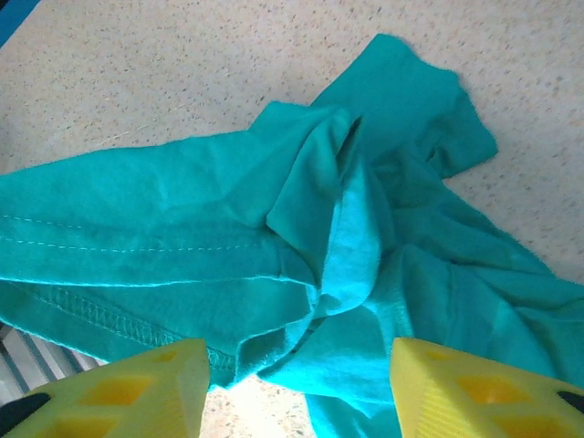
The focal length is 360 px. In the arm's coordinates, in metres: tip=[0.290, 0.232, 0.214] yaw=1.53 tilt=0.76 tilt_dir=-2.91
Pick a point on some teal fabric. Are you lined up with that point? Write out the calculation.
Teal fabric: pixel (303, 239)
Where the gripper would land, going straight down: (350, 335)
Offset right in the image ≈ 0.000 m
Offset up in the image ≈ 0.033 m
Image right, in the arm's axes = (cos(yaw), sin(yaw)) = (cos(1.53), sin(1.53)) = (0.041, 0.999)
Image up, in the arm's axes = (-sin(yaw), cos(yaw)) = (-0.999, 0.041)
Move = offset right × image right + offset up × image up = 0.000 × (0.041, 0.999) + 0.033 × (-0.999, 0.041) = (-0.033, 0.001) m
New position = tip + move = (0.290, 0.232) + (-0.033, 0.001) = (0.257, 0.233) m
Distance to move = √((-0.033)² + 0.001²) = 0.033 m
Lined up (within 0.02 m)? 0.033 ≥ 0.02, so no
